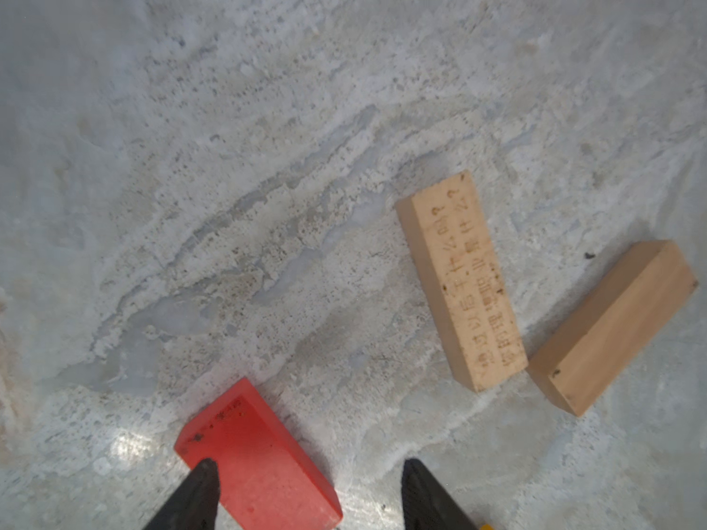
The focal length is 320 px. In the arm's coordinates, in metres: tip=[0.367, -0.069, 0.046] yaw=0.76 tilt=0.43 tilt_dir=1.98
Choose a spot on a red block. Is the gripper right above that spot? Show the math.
Red block: pixel (278, 497)
Where the gripper would land: (300, 422)
Gap right in the image: about -0.009 m
Gap up in the image: about -0.019 m
Image right, in the arm's axes = (cos(yaw), sin(yaw)) = (cos(0.76), sin(0.76)) = (0.725, 0.689)
Image up, in the arm's axes = (-sin(yaw), cos(yaw)) = (-0.689, 0.725)
Move = gap right * image right + gap up * image up = -0.009 * (0.725, 0.689) + (-0.019) * (-0.689, 0.725) = (0.007, -0.020) m
Goal = tip + move = (0.367, -0.069) + (0.007, -0.020) = (0.374, -0.089) m
Length of the move = sqrt(0.007^2 + (-0.020)^2) = 0.021 m
Lined up (within 0.02 m)? 0.021 >= 0.02, so no
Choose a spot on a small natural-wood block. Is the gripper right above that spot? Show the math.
Small natural-wood block: pixel (443, 220)
Where the gripper would land: (300, 422)
Gap right in the image: about 0.049 m
Gap up in the image: about 0.072 m
Image right, in the arm's axes = (cos(yaw), sin(yaw)) = (cos(0.76), sin(0.76)) = (0.725, 0.689)
Image up, in the arm's axes = (-sin(yaw), cos(yaw)) = (-0.689, 0.725)
Move = gap right * image right + gap up * image up = 0.049 * (0.725, 0.689) + 0.072 * (-0.689, 0.725) = (-0.014, 0.086) m
Goal = tip + move = (0.367, -0.069) + (-0.014, 0.086) = (0.353, 0.017) m
Length of the move = sqrt((-0.014)^2 + 0.086^2) = 0.087 m
Lined up (within 0.02 m)? 0.087 >= 0.02, so no
